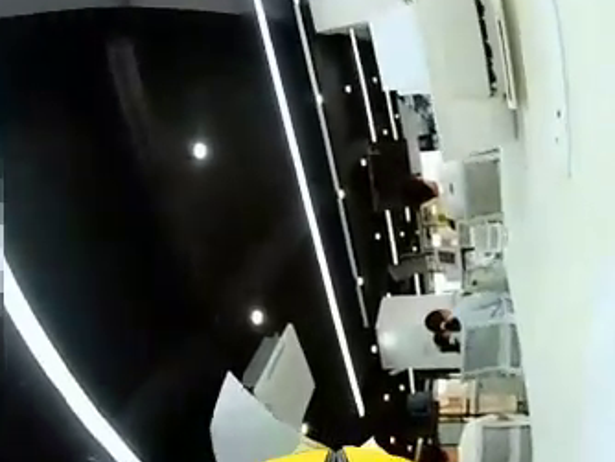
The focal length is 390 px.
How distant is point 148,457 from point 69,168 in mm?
1995

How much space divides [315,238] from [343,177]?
146.0 cm

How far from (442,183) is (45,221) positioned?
244.5 centimetres

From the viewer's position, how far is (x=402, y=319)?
21.161 feet

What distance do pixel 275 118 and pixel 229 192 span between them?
4.058 ft

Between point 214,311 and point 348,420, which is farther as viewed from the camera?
point 348,420

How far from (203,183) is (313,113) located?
2.432m

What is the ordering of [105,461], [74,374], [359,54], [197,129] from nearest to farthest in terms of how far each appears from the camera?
[105,461] → [74,374] → [197,129] → [359,54]

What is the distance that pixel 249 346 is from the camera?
3471 mm

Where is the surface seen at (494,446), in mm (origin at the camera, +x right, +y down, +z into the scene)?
(1170, 1334, 1956)

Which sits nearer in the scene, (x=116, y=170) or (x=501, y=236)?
(x=501, y=236)

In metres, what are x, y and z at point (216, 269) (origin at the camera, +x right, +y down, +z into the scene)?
(-0.771, 0.316, 3.210)

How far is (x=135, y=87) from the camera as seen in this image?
8.243 feet

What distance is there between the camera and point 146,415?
2.315 metres

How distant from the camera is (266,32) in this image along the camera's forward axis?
12.896 ft

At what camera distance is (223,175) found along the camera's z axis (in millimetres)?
3396

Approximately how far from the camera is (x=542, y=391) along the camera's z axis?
45.2 centimetres

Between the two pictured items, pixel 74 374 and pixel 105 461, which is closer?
pixel 105 461

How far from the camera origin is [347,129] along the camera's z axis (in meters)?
6.002

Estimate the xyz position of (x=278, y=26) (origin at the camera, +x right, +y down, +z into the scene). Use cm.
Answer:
(-38.8, -257.8, 439.4)

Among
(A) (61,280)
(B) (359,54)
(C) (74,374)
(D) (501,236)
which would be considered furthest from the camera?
(B) (359,54)

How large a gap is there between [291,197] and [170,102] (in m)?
1.925

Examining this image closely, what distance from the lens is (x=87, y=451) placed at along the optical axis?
5.942ft
